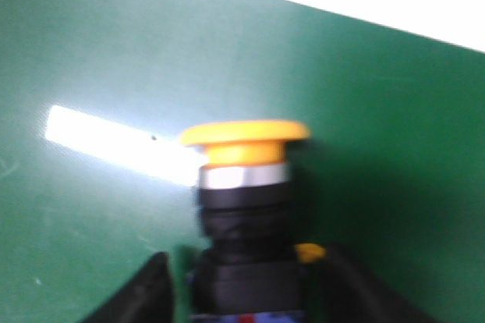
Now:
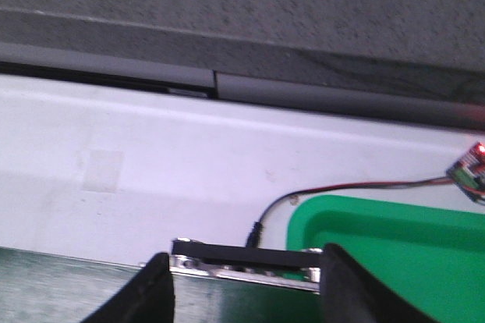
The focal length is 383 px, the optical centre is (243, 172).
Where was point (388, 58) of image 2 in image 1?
out of view
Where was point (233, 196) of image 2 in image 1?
out of view
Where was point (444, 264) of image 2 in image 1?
out of view
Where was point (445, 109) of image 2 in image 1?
out of view
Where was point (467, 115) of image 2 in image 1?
out of view
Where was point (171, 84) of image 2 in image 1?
out of view
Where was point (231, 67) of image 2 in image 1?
out of view
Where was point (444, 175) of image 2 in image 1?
out of view
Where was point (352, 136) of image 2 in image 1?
out of view
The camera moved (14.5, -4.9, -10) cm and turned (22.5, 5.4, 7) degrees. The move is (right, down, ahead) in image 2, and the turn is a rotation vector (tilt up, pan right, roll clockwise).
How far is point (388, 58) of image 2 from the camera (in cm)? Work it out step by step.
In image 1: out of view, so can't triangulate
Estimated depth ≈ 28.6 cm
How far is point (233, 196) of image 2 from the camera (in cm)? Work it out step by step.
In image 1: out of view, so can't triangulate
Estimated depth ≈ 33.7 cm
